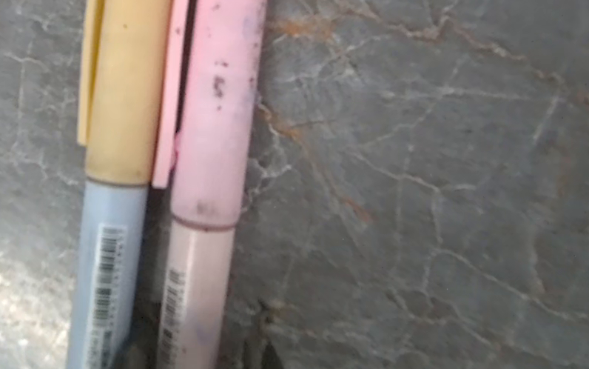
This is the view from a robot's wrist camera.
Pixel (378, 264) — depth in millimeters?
107 mm
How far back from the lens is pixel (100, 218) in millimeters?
89 mm
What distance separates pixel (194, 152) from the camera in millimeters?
89 mm
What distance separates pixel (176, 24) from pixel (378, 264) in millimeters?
58 mm
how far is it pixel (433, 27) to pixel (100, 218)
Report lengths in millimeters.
73 mm
